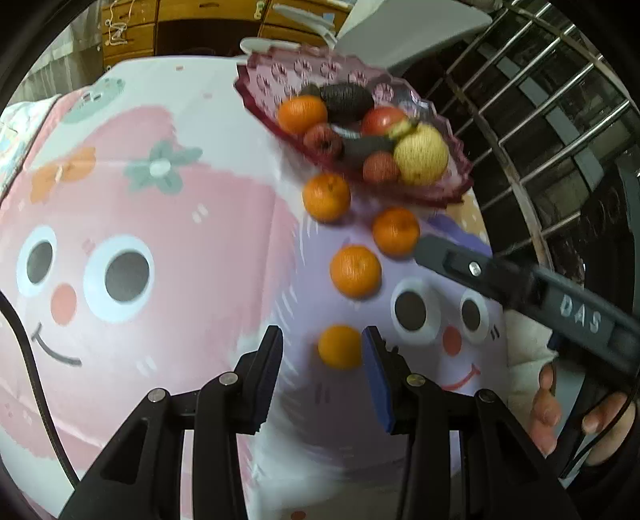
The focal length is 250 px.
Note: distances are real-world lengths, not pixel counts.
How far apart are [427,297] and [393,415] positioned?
0.19 metres

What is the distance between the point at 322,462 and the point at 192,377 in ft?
0.38

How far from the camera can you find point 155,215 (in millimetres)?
165

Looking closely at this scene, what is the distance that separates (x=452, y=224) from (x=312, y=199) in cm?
20.8

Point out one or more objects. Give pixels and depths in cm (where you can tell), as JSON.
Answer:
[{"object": "pink glass fruit bowl", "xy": [448, 188]}, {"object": "yellow pear", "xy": [421, 154], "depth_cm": 17.5}, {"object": "metal railing", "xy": [540, 100]}, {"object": "round table", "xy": [132, 200], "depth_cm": 16.0}]

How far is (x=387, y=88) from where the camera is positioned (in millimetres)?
275

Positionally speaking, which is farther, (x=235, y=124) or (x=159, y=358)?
(x=235, y=124)

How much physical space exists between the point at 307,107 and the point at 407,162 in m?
0.10

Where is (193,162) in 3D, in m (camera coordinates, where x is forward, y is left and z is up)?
(0.191, 0.116, 0.101)

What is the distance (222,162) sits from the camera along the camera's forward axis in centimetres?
20.1

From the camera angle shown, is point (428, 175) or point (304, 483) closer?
point (304, 483)

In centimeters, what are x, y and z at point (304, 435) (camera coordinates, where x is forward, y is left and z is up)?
(15.2, 1.1, -12.1)

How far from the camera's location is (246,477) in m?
0.13

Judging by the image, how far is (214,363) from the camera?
0.15 metres

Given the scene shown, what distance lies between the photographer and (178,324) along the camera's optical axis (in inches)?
5.87

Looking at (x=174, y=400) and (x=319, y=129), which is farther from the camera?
(x=319, y=129)

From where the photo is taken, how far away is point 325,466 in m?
0.15

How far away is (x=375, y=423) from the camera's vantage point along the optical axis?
0.17 metres
